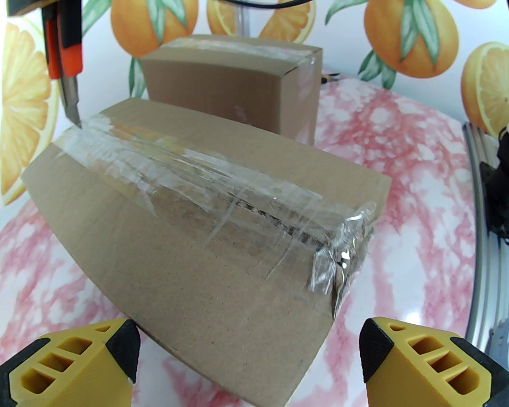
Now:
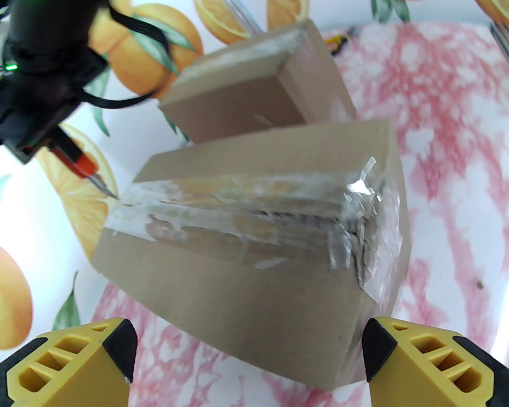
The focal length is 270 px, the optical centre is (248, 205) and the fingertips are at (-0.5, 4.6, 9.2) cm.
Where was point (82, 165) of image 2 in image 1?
[71, 58]
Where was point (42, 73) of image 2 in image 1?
out of view
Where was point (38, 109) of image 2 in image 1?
out of view
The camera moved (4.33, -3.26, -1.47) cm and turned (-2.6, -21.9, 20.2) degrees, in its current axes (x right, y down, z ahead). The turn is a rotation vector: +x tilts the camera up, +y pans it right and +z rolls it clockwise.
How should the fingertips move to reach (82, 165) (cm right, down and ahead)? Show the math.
Match in image 1: (71, 58)
Lens distortion: too large to triangulate
Estimated depth ≈ 18.8 cm
Right of the camera ≈ -13.6 cm
Down from the camera ≈ -3.2 cm
From the fingertips = (right, down, depth) - fingertips = (-13.6, -3.2, 18.8) - (-0.5, 4.6, 9.2) = (-13.1, -7.8, 9.6) cm
If I closed now, would that point be between the fingertips? no
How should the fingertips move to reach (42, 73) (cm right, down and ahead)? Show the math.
Match in image 1: out of view, so can't triangulate
Estimated depth ≈ 10.3 cm
Right of the camera ≈ -12.1 cm
Down from the camera ≈ -7.7 cm
From the fingertips = (right, down, depth) - fingertips = (-12.1, -7.7, 10.3) - (-0.5, 4.6, 9.2) = (-11.6, -12.3, 1.1) cm
If I closed now, would that point be between the fingertips? no
